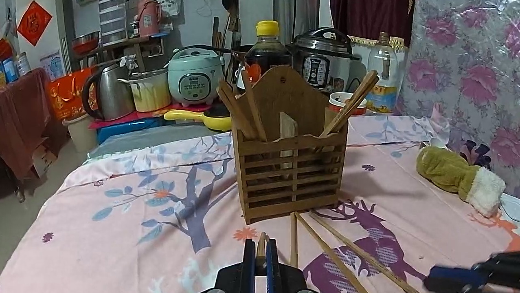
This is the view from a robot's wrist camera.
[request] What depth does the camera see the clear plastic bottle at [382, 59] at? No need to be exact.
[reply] 0.69 m
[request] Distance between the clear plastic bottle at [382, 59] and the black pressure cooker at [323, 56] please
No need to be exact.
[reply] 0.24 m
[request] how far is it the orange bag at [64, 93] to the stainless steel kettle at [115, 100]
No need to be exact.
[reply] 1.12 m
